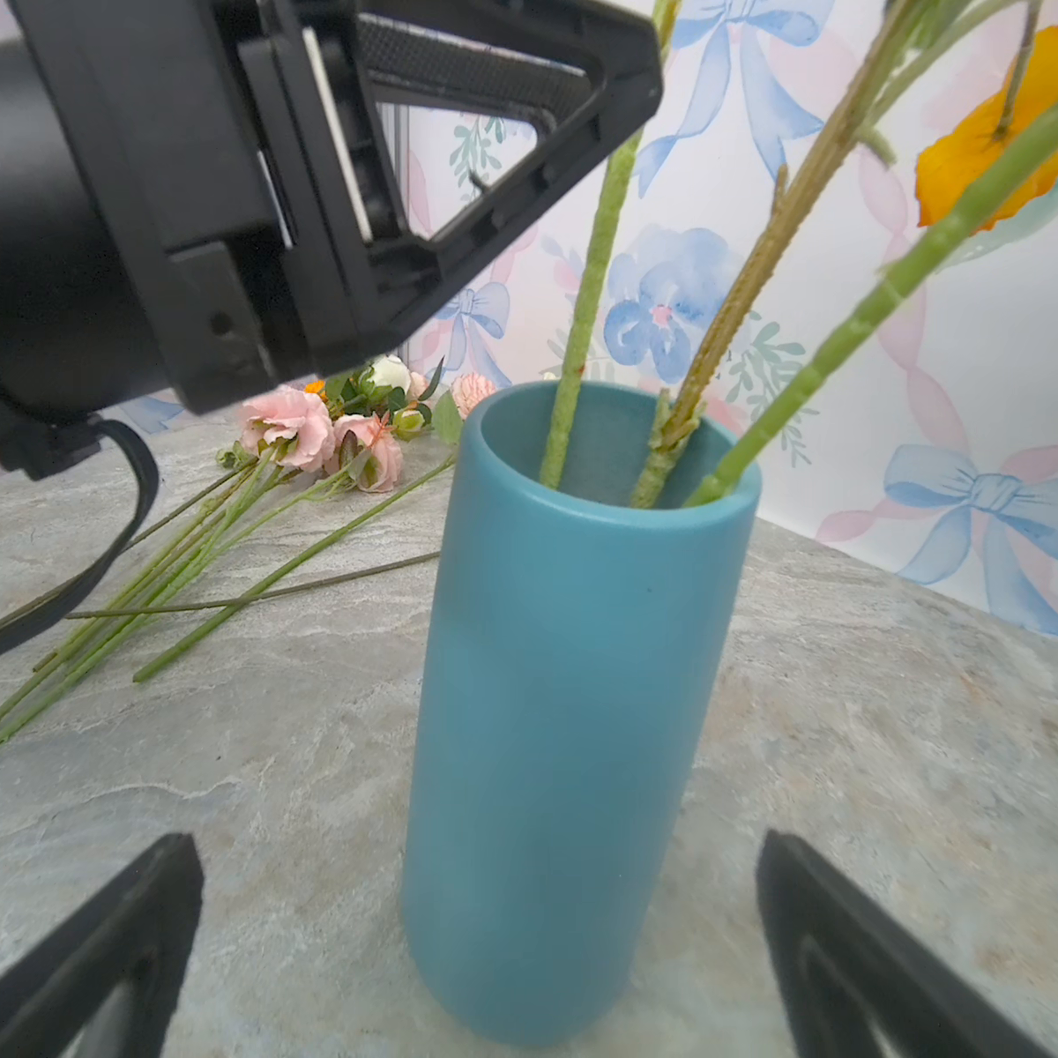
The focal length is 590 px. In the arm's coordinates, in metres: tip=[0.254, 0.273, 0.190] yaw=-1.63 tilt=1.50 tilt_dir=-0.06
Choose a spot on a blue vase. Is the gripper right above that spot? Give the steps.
Blue vase: at (586, 592)
Spot straight below the gripper: below the image
Gap right in the image ≈ 0.022 m
Gap up in the image ≈ 0.044 m
Image right, in the arm's axes = (cos(yaw), sin(yaw)) = (cos(-1.63), sin(-1.63)) = (-0.059, -0.998)
Image up, in the arm's axes = (-sin(yaw), cos(yaw)) = (0.998, -0.059)
Move = gap right × image right + gap up × image up = 0.022 × (-0.059, -0.998) + 0.044 × (0.998, -0.059) = (0.043, -0.025) m
New position = tip + move = (0.254, 0.273) + (0.043, -0.025) = (0.297, 0.248) m
Length of the move = √(0.043² + (-0.025)²) = 0.050 m
Lined up (within 0.02 m)? 0.050 ≥ 0.02, so no
